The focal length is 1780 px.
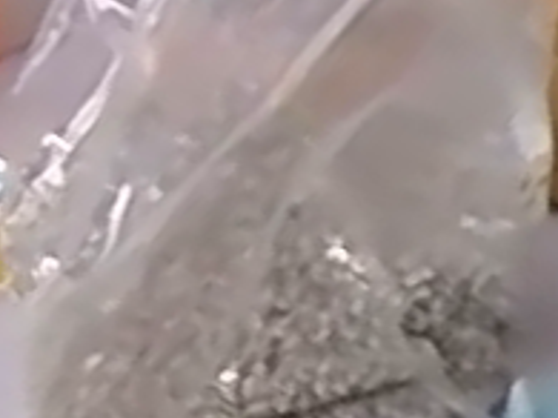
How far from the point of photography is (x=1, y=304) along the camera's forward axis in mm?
565

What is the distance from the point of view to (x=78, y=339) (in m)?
0.46

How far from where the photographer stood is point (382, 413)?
45.0 centimetres

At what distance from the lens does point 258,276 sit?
0.47 metres

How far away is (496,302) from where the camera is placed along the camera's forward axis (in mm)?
483
